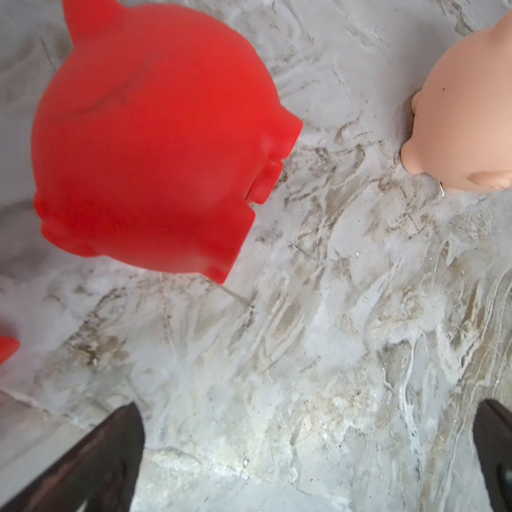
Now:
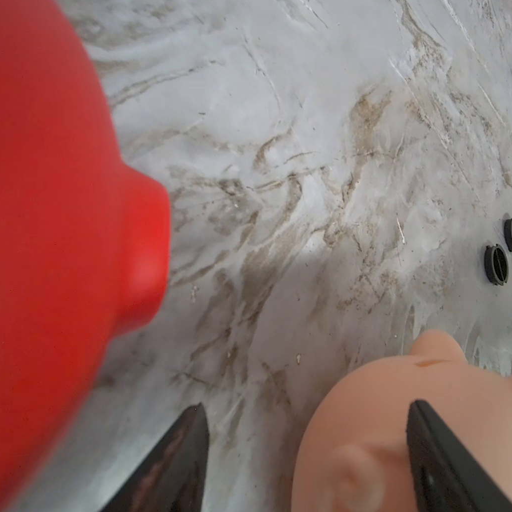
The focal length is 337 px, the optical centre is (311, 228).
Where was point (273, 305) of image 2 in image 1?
[344, 220]
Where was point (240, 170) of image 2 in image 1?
[327, 142]
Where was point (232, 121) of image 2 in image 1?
[324, 114]
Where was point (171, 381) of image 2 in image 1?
[290, 246]
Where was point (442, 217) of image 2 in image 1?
hidden
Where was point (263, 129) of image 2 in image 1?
[342, 118]
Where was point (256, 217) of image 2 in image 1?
[335, 169]
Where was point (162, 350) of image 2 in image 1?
[286, 230]
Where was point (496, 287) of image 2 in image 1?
out of view
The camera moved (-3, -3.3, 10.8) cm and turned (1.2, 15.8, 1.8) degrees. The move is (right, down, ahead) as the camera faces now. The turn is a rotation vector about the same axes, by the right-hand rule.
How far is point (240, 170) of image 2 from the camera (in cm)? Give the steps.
In image 1: (327, 142)
Lens distortion: small, but non-square pixels can throw off triangulation
Depth by eye ≈ 15.1 cm
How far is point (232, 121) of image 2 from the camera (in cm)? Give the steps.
In image 1: (324, 114)
Lens distortion: small, but non-square pixels can throw off triangulation
Depth by eye ≈ 15.3 cm
